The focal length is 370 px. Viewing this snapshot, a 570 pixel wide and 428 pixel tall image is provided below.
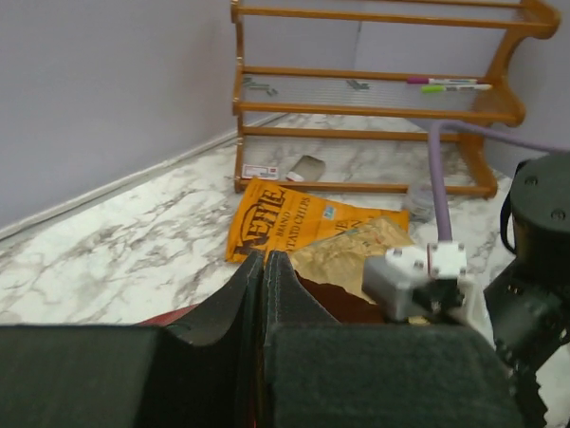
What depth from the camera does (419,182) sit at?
73.8 centimetres

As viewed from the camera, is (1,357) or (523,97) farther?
(523,97)

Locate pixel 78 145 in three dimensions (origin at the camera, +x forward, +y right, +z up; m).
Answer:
(0.613, -0.344, 0.114)

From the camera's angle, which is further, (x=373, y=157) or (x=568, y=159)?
(x=373, y=157)

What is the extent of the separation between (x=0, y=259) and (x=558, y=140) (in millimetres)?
988

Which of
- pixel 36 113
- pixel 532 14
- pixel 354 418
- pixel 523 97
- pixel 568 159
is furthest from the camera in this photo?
pixel 523 97

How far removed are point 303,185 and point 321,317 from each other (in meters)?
0.594

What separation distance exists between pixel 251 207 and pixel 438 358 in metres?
0.587

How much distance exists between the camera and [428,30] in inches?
31.40

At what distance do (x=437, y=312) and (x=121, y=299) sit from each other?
1.501ft

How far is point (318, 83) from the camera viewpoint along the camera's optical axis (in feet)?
2.239

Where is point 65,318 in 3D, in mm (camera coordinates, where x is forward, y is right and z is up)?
(504, -300, -143)

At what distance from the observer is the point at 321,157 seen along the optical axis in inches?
30.43

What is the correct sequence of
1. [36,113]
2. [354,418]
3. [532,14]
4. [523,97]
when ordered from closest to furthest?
[354,418] → [36,113] → [532,14] → [523,97]

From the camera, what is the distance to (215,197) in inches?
26.71

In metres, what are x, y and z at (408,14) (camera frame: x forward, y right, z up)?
(0.552, 0.185, 0.298)

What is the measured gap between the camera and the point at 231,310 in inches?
3.39

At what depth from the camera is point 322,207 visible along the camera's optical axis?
626 millimetres

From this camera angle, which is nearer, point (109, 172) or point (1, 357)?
point (1, 357)

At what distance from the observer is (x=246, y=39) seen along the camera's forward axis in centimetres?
70.8

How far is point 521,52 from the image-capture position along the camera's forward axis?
0.681m

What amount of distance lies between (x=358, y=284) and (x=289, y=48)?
0.544 metres

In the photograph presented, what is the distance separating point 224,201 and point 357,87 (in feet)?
1.046
